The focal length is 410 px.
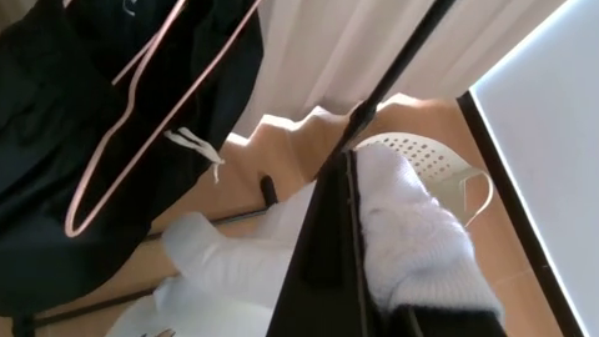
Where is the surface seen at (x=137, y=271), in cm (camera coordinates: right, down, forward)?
(-48.8, 31.4, 126.6)

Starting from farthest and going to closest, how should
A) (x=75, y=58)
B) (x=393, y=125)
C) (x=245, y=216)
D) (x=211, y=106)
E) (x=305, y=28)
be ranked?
1. (x=393, y=125)
2. (x=245, y=216)
3. (x=305, y=28)
4. (x=211, y=106)
5. (x=75, y=58)

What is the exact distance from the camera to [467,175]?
1325mm

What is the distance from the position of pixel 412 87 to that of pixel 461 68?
0.202 meters

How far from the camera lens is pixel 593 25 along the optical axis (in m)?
1.247

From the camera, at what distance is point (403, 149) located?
4.557ft

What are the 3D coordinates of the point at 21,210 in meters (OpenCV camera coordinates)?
(-0.237, 0.036, 0.367)

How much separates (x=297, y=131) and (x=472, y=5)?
74.7 centimetres

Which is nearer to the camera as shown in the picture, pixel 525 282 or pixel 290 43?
pixel 290 43

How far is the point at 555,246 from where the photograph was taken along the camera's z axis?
58.69 inches

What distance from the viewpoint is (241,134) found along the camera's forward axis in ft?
4.977

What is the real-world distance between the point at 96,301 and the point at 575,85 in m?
1.667

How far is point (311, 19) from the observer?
3.686 ft

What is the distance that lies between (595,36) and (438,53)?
1.611 feet

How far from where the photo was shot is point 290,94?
1.444 metres

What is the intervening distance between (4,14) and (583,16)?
1553 millimetres

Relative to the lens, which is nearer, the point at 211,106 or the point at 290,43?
the point at 211,106

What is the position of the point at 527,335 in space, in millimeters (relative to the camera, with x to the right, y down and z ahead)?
(860, 631, 1455)

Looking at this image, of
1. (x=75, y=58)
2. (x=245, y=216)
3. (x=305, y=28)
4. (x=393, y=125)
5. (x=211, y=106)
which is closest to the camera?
(x=75, y=58)

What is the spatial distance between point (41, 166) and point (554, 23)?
1.571m

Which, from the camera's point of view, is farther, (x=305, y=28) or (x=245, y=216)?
(x=245, y=216)

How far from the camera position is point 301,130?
5.304 feet

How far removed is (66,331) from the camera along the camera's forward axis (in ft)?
3.814
